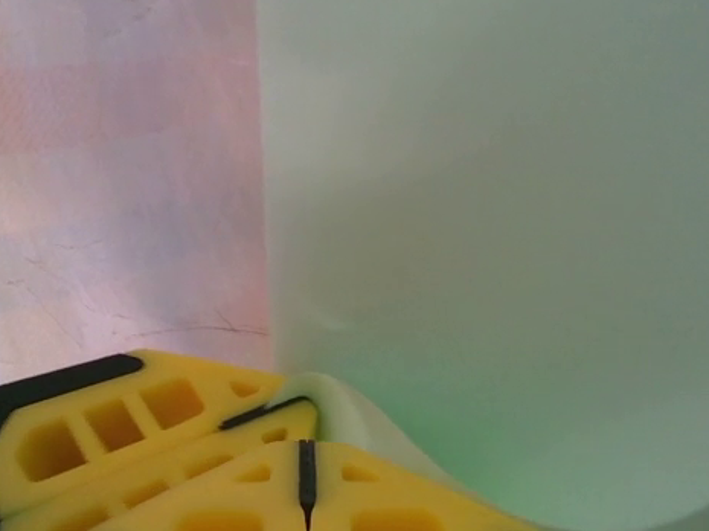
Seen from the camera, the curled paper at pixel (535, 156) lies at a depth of 8.3 cm.
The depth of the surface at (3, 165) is 23.8 cm.
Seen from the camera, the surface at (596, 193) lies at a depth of 7.9 cm.
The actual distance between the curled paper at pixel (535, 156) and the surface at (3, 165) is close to 23.4 cm.
